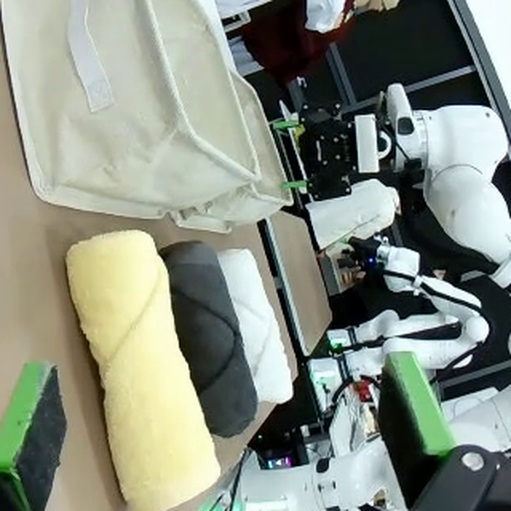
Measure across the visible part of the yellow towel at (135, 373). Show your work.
Real size: about 6.4 cm
Edge pixels: (103, 382), (183, 360)
Apparent size = sqrt((183 - 103)^2 + (382 - 360)^2) = 83 px
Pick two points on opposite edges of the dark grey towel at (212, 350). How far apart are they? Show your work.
Real size: about 20.8 cm
Edge pixels: (185, 242), (234, 434)
Apparent size = sqrt((234 - 185)^2 + (434 - 242)^2) = 198 px
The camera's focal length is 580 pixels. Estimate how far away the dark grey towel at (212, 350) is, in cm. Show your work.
Depth = focal length * real size / apparent size = 580 * 20.8 / 198 = 60.9 cm
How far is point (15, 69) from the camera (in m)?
0.456
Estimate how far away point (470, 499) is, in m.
0.086
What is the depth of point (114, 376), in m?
0.409
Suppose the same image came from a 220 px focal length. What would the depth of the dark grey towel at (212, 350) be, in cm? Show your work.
Depth = focal length * real size / apparent size = 220 * 20.8 / 198 = 23.1 cm
